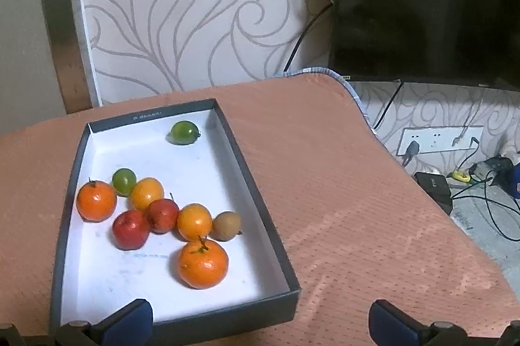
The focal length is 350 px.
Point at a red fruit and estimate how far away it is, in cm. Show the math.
Location: (129, 227)
Edges: (125, 211), (137, 249)
Size in pixels = sqrt((137 - 125)^2 + (249 - 211)^2) = 40 px
True size ≈ 3.4 cm
Distance = focal length * true size / size in pixels = 350 * 3.4 / 40 = 29.8 cm
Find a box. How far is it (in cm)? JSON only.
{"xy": [99, 278], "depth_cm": 26.9}
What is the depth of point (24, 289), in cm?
25.6
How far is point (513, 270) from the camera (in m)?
0.751
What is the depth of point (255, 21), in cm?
58.4
